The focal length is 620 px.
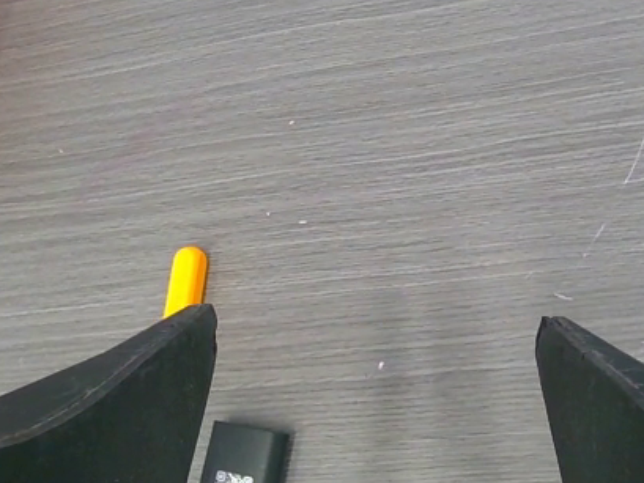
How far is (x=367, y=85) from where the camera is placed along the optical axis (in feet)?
1.19

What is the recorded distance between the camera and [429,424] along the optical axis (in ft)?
0.95

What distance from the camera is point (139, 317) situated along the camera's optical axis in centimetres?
35.5

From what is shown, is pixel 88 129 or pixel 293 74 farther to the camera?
pixel 88 129

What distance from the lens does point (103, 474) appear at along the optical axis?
9.5cm

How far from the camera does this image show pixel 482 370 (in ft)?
0.95

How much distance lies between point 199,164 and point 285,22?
10.6 centimetres

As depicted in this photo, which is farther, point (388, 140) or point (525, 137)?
point (388, 140)

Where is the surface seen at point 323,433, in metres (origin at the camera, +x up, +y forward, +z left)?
(-0.095, 0.304, -0.001)

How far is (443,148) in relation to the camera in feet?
1.10

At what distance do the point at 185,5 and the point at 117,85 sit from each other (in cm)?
7.0

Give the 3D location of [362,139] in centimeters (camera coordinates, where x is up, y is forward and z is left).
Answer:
(5.8, 35.1, -2.4)

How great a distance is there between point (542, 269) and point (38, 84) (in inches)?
13.77

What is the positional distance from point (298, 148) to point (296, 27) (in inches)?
3.34

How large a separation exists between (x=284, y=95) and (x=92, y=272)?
6.05 inches

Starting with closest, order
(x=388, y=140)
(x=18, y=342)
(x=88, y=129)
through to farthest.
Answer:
(x=388, y=140) < (x=18, y=342) < (x=88, y=129)

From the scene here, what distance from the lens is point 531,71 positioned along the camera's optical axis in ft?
1.10

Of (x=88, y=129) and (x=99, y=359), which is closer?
(x=99, y=359)

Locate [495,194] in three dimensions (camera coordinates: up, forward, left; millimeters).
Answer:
(25, 318, -91)

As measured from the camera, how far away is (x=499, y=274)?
0.30 metres

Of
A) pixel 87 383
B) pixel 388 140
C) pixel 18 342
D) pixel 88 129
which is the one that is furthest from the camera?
pixel 88 129

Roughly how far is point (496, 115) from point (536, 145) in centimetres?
2.8

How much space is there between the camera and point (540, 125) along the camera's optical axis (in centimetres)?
32.3
